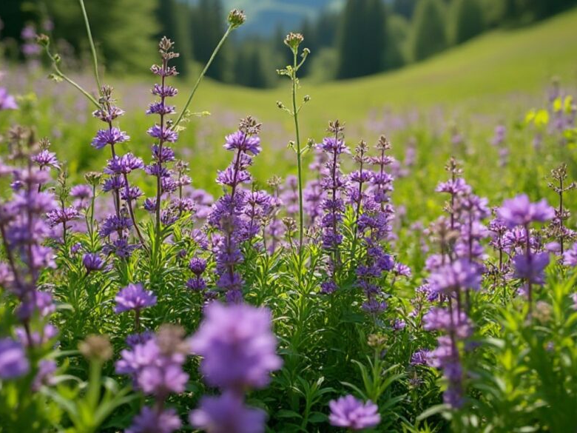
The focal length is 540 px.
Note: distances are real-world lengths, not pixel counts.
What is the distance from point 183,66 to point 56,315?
6227cm

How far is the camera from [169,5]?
61401 mm

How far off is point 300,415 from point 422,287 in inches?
43.3

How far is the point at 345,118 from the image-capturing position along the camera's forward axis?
2450 centimetres

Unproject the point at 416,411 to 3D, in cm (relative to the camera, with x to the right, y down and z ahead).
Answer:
(68, 105, 289)

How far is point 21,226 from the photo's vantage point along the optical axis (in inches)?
84.1

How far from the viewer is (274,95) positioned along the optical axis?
4402 centimetres

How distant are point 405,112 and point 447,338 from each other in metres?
13.7

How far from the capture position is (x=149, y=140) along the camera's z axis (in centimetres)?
1113

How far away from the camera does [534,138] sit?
905 centimetres

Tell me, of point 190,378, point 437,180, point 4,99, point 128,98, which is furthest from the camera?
point 128,98

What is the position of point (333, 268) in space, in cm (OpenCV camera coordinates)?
(27, 31, 320)

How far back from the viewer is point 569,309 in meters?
2.36

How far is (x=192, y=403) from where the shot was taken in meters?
2.79

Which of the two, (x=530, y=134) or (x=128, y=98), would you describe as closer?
(x=530, y=134)

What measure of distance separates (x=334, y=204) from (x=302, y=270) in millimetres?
446

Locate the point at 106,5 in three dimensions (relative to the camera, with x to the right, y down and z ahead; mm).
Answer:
(-11868, -13740, 35751)

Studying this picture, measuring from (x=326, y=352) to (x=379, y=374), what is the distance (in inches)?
32.4

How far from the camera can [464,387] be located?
2070 millimetres

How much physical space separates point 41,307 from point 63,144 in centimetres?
718

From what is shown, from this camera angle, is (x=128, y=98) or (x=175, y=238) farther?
(x=128, y=98)

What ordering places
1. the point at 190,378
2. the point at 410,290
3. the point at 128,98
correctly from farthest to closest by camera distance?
1. the point at 128,98
2. the point at 410,290
3. the point at 190,378

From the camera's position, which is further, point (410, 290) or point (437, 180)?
point (437, 180)
